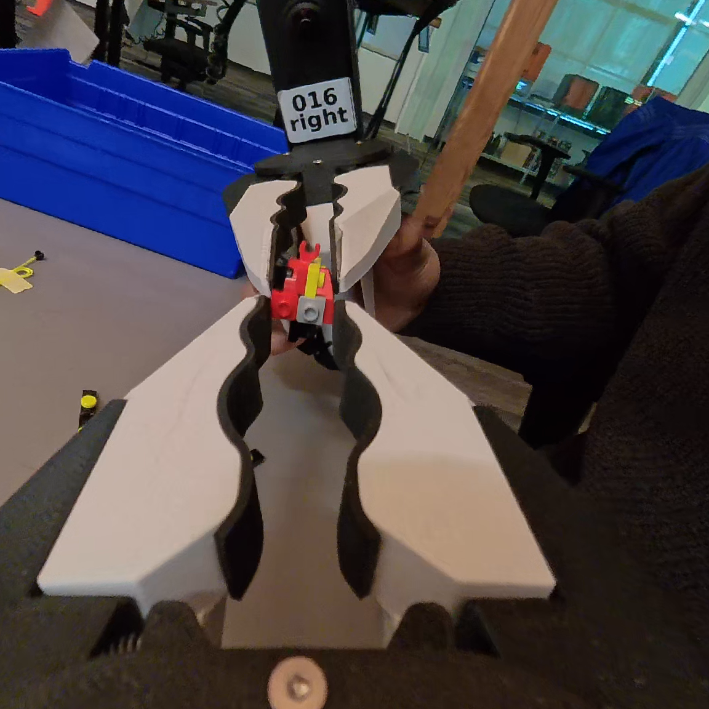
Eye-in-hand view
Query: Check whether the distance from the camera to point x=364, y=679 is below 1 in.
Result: No
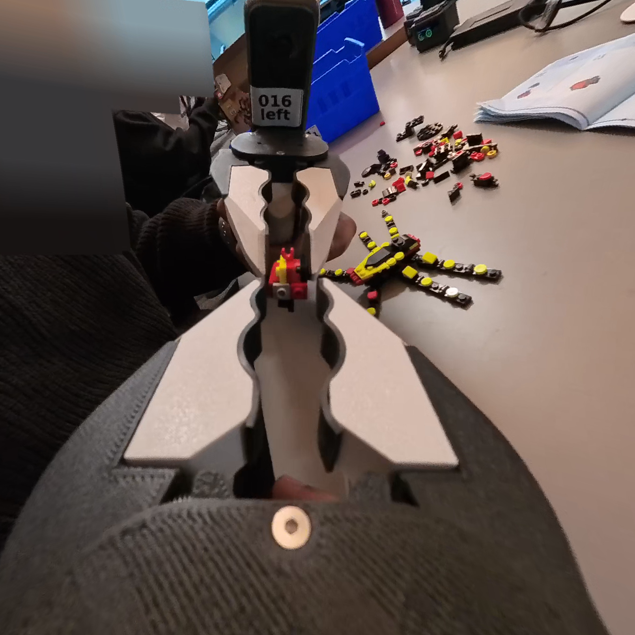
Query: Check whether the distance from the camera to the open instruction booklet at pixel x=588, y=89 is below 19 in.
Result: Yes
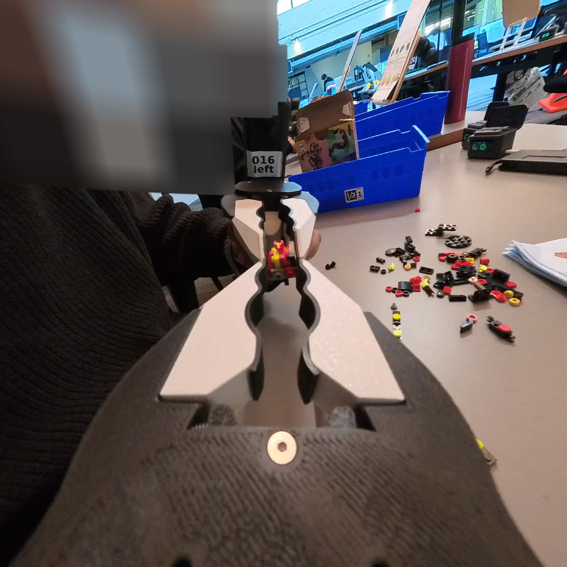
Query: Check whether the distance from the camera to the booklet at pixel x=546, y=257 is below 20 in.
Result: Yes
